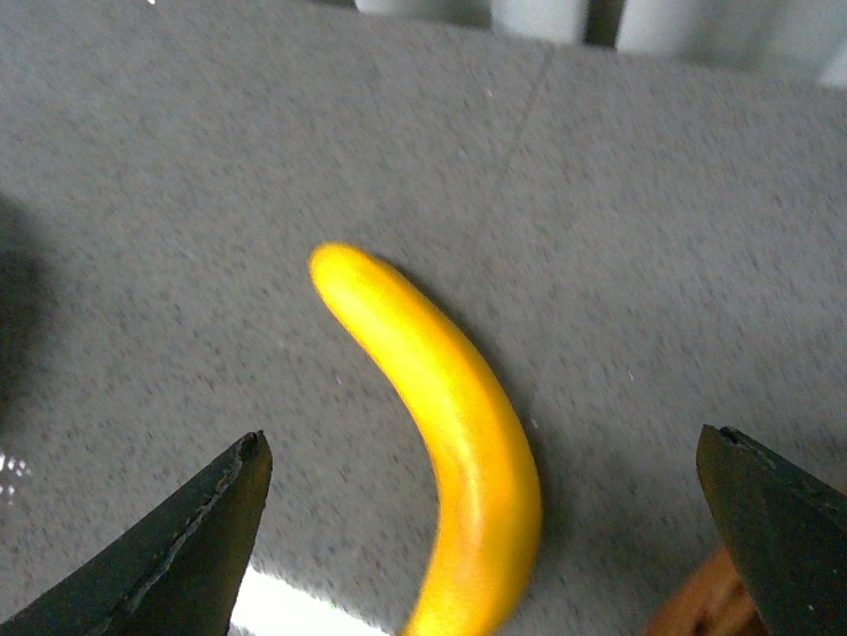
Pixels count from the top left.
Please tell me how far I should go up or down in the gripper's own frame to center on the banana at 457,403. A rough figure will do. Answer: down 0.06 m
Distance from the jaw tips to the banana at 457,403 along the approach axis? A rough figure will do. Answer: 0.09 m
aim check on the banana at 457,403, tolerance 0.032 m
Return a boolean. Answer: false
